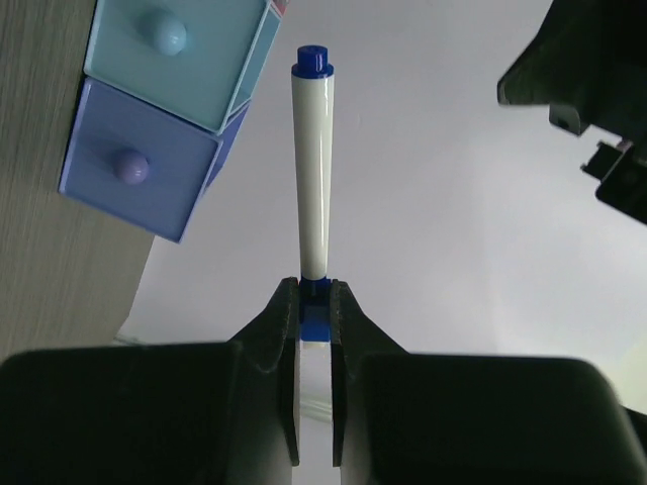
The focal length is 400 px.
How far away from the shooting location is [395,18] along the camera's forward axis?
1.710 ft

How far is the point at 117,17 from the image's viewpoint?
198 mm

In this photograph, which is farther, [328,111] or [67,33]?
[67,33]

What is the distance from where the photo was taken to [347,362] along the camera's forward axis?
0.238 ft

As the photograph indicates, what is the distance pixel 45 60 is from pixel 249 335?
169mm

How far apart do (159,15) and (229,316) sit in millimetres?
563

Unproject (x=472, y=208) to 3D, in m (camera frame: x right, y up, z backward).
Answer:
(0.236, 0.054, -0.633)

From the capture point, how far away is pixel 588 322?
28.85 inches

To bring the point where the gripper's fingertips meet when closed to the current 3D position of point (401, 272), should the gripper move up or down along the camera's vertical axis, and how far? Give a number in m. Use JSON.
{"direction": "down", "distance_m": 0.033}

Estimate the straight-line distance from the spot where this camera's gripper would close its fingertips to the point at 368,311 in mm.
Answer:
572

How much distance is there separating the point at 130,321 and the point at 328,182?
68.8 cm

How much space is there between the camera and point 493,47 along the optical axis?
1.770 feet

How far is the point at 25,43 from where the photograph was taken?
157 millimetres

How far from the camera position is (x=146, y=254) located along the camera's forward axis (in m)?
0.586

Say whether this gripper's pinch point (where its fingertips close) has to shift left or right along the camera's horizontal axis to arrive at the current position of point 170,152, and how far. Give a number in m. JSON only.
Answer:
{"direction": "left", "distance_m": 0.086}

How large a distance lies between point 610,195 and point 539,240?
1.446 ft

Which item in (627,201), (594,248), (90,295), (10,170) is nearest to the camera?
(10,170)

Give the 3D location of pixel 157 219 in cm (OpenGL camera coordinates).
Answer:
(-10.4, 1.4, -24.5)

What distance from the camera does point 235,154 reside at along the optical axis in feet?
1.910

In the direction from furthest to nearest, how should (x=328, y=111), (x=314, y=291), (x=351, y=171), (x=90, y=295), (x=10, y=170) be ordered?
(x=351, y=171) > (x=90, y=295) > (x=10, y=170) > (x=314, y=291) > (x=328, y=111)

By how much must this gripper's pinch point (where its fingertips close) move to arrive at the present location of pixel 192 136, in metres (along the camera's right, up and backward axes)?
(-0.072, 0.078, -0.074)

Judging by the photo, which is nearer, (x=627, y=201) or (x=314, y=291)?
(x=314, y=291)

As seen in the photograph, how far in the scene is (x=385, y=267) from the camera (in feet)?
2.200

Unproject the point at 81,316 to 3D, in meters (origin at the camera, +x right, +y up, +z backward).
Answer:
(-0.239, -0.073, -0.384)

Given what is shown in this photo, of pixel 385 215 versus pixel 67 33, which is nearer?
pixel 67 33

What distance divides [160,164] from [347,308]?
168 mm

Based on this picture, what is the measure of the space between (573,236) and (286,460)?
2.373 feet
